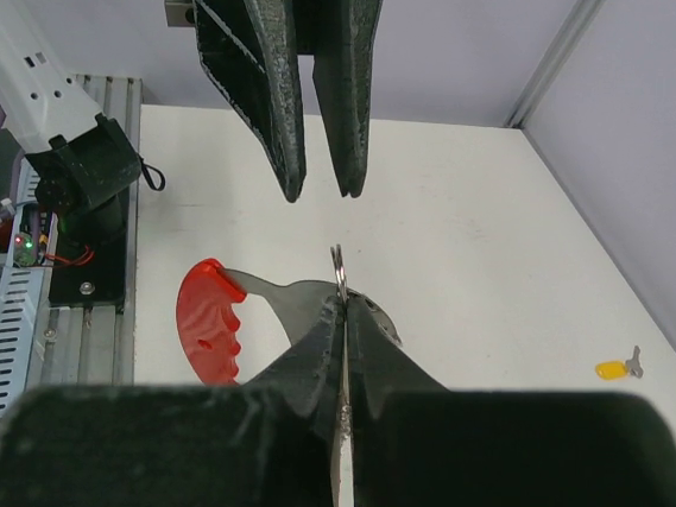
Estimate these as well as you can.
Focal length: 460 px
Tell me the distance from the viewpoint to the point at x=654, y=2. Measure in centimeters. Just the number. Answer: 67.8
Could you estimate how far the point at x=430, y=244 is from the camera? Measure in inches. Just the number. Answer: 25.8
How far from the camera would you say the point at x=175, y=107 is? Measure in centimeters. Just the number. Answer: 71.2
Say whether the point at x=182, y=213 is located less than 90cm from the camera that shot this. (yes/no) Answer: Yes
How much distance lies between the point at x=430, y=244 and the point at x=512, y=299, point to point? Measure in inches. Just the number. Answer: 5.3
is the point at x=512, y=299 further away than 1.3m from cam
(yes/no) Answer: No
